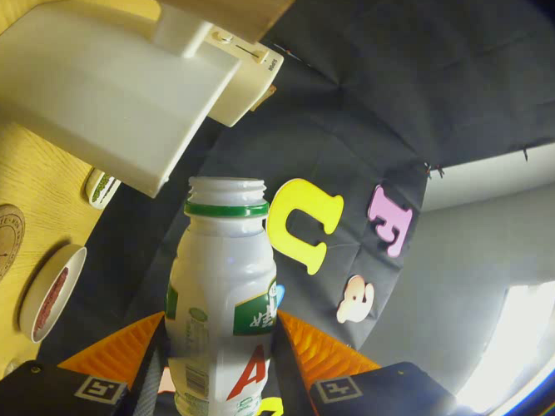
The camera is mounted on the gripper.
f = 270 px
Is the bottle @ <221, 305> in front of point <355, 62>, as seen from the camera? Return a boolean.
true
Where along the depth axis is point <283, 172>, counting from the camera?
1028 millimetres
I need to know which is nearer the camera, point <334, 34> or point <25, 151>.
point <25, 151>
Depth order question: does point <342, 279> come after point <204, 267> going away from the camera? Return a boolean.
true
